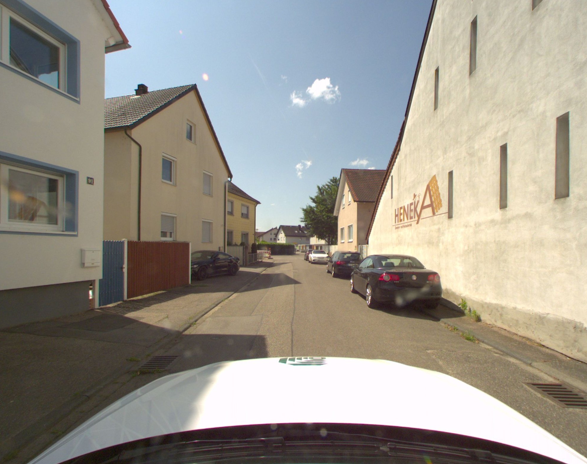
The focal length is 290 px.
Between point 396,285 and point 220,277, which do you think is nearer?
point 396,285

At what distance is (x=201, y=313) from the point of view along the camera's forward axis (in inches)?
272

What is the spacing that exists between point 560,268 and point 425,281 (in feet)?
9.01

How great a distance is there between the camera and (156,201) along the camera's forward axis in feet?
45.7

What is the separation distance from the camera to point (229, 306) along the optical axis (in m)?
7.88

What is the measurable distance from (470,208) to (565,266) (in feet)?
8.69

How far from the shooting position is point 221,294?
941 cm

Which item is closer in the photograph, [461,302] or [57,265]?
[57,265]

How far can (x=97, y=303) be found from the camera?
701 cm

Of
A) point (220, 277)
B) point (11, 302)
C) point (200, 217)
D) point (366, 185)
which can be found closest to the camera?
point (11, 302)

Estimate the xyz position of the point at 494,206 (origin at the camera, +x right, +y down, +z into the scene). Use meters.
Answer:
(4.08, -0.49, 5.82)

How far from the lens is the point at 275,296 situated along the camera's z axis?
29.9 ft

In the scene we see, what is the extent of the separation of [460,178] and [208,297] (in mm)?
7718

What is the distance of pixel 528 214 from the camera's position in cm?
493

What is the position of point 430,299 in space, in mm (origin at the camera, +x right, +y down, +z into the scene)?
(3282, 1598, 6758)

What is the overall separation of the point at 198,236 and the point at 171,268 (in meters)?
6.90

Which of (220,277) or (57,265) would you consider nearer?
(57,265)

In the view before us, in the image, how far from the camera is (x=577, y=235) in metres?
4.03

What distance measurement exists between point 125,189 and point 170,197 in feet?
8.15

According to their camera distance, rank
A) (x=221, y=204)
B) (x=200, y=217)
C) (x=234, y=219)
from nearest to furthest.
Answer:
(x=200, y=217) < (x=221, y=204) < (x=234, y=219)

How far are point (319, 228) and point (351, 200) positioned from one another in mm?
17434

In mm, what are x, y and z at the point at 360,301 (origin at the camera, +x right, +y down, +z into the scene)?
(1965, 2015, 8328)

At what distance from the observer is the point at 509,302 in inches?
207
